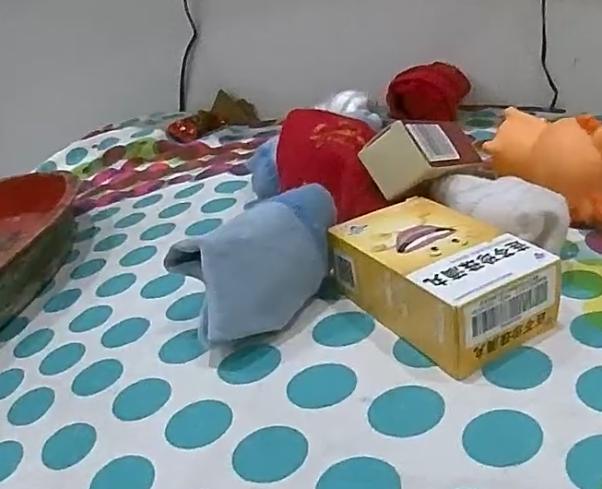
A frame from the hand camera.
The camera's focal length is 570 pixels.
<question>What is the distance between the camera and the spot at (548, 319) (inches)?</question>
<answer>approximately 7.7 in</answer>
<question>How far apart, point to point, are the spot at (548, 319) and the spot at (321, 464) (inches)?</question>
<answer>approximately 4.0 in</answer>
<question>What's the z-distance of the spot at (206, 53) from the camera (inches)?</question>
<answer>approximately 23.3 in</answer>
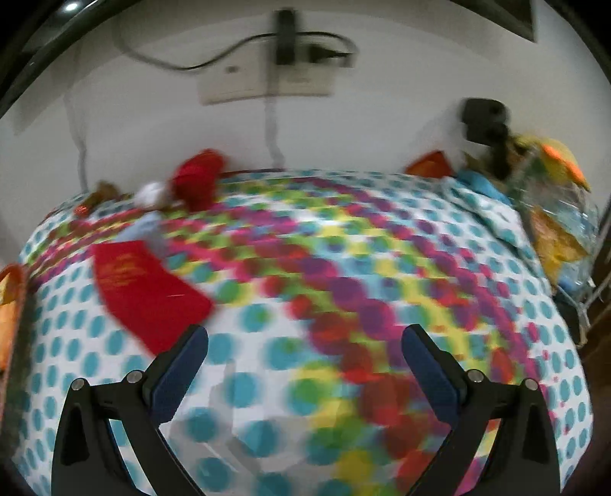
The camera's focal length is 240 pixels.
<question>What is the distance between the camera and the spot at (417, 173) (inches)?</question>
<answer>approximately 13.3 in</answer>
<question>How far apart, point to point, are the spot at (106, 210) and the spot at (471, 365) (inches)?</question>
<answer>approximately 19.6 in</answer>
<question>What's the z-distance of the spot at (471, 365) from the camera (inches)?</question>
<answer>approximately 5.1 in</answer>
